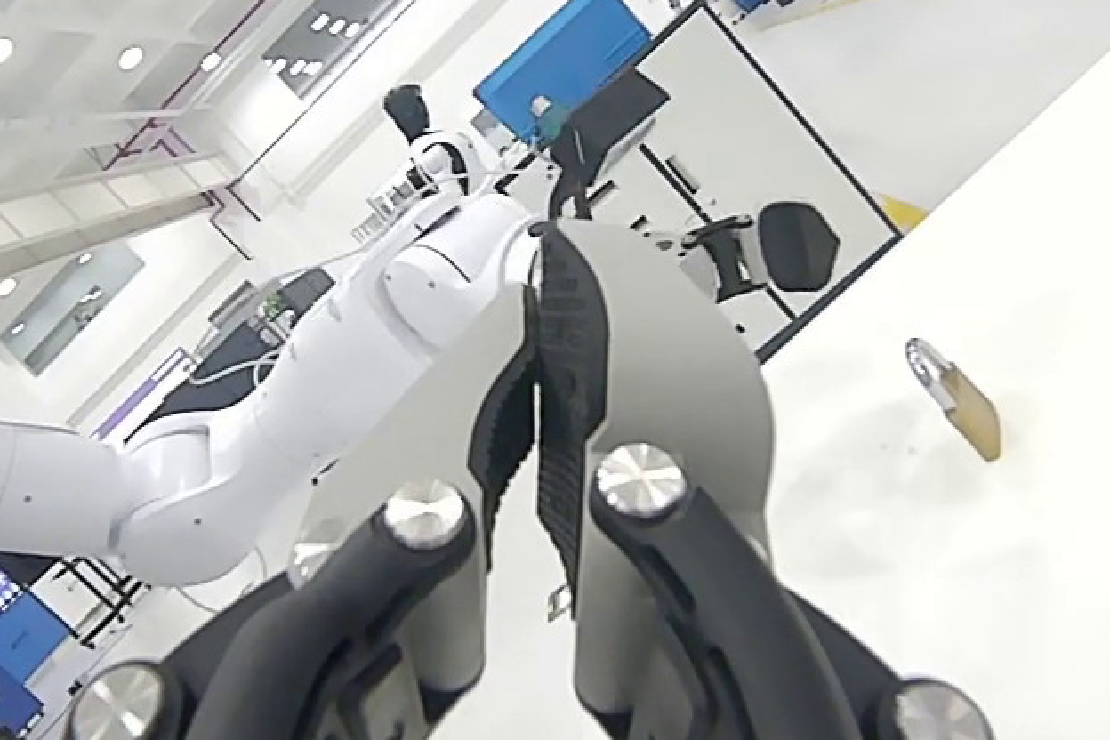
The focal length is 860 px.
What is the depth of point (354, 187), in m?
5.48
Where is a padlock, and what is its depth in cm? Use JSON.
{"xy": [956, 395], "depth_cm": 41.1}
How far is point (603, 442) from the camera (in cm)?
9.8
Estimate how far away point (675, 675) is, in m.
0.08
